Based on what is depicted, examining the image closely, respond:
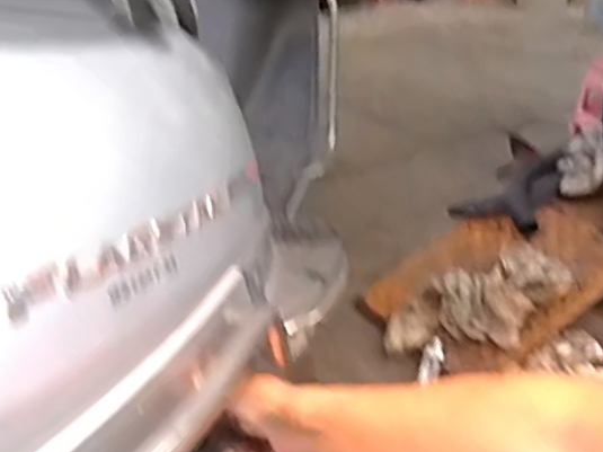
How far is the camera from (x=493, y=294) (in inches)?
42.94

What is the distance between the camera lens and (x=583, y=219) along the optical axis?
124.2 cm

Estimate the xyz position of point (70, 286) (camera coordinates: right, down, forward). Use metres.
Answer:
(-0.103, 0.030, 0.326)

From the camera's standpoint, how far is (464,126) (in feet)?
6.800

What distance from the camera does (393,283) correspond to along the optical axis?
50.54 inches

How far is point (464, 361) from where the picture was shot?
1.074 metres

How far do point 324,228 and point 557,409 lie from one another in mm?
497

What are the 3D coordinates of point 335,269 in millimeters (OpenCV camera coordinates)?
(38, 49, 731)

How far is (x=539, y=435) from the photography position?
1.202 feet

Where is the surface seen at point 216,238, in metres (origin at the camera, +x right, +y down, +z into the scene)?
(-0.056, 0.011, 0.484)

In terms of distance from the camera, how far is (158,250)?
1.298 feet

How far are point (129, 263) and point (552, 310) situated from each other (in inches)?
35.72

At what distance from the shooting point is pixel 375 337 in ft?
3.911

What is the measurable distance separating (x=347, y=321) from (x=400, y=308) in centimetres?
12.4

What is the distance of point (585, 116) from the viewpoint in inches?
75.42
